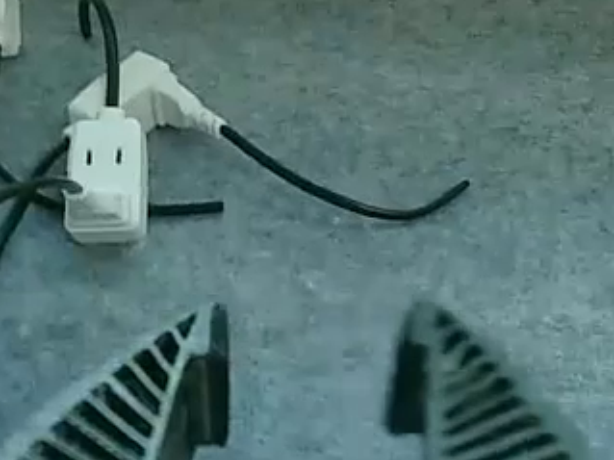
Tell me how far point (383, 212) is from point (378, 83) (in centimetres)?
8.2

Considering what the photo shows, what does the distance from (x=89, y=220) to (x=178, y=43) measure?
0.421 ft

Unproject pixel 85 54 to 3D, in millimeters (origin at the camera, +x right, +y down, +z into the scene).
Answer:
(-107, -84, 413)

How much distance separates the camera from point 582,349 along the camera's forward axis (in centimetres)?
31.0

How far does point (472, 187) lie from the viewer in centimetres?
35.8

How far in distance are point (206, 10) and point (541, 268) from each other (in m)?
0.215

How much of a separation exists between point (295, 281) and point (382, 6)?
17.9 cm

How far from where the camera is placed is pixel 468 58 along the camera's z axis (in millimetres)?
411

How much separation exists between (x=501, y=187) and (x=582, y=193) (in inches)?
1.29

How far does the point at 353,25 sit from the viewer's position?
427mm

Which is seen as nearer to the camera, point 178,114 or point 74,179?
point 74,179

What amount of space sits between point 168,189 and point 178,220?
0.017 metres

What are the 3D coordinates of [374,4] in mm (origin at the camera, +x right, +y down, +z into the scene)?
(35, -116, 439)

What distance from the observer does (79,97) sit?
14.21 inches

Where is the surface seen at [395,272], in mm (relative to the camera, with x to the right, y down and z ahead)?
(33, 16, 330)

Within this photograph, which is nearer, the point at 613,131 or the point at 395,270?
the point at 395,270

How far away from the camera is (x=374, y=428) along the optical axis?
11.43 inches

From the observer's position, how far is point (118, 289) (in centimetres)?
32.4

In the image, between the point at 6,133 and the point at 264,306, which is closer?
the point at 264,306

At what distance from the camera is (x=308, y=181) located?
350 mm

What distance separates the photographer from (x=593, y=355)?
0.309 m
